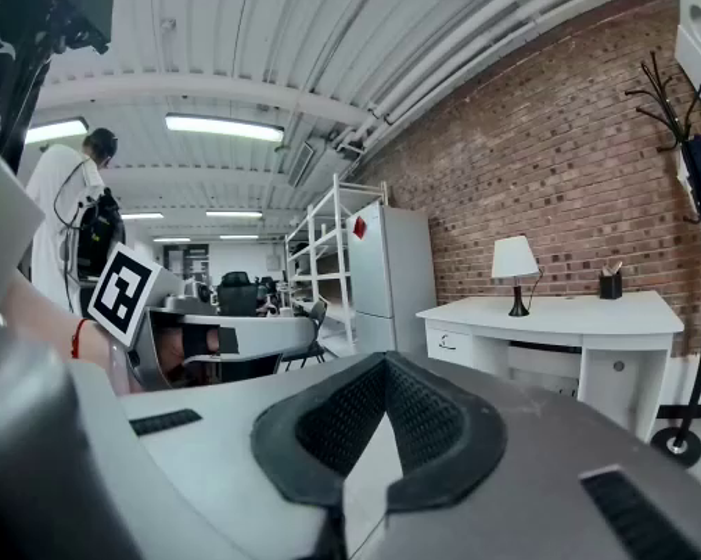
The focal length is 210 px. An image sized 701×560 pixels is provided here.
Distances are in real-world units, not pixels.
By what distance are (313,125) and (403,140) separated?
1.24 meters

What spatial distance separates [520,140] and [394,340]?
5.488 feet

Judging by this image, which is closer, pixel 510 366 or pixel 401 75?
pixel 510 366

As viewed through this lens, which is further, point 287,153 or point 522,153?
point 287,153

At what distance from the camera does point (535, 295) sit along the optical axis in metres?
1.03

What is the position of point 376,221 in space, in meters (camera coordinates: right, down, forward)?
(0.184, -0.434, 1.491)

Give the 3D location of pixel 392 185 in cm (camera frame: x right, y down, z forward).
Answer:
(46.7, -108.5, 219.5)

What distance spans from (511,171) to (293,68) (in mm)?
2166

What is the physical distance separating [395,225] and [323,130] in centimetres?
195.7

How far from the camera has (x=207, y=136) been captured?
7.465ft

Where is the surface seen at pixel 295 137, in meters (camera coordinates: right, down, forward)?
(-0.833, -1.947, 2.530)

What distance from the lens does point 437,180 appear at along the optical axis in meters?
1.62

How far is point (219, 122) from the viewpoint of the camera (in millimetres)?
1580

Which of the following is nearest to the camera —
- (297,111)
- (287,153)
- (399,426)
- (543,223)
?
(399,426)

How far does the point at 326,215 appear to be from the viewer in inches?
107.70

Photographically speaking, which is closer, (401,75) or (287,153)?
(401,75)

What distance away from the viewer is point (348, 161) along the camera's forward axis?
2.65 m

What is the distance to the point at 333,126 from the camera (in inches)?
91.87

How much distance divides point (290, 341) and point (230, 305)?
9.406 ft

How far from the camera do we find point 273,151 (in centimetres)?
285.7

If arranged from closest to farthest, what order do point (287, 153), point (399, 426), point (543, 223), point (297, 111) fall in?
1. point (399, 426)
2. point (543, 223)
3. point (297, 111)
4. point (287, 153)

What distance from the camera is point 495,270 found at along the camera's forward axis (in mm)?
808

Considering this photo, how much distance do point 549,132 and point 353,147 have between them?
2.06 meters
